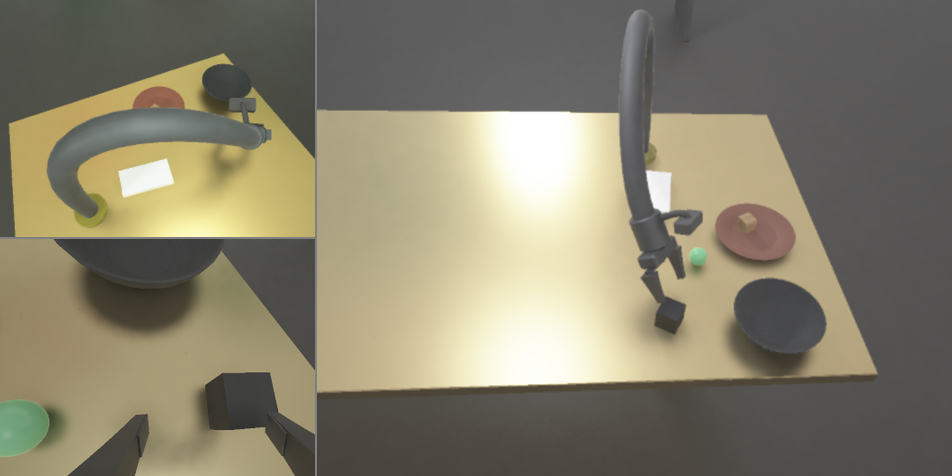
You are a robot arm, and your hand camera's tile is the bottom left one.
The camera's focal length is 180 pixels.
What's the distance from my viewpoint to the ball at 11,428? 12.8 cm.
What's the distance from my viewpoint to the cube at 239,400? 13.7 cm.
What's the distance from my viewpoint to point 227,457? 16.2 cm.
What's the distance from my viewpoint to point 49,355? 18.7 cm.
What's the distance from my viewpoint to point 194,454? 16.1 cm.
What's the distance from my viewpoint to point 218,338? 20.9 cm.
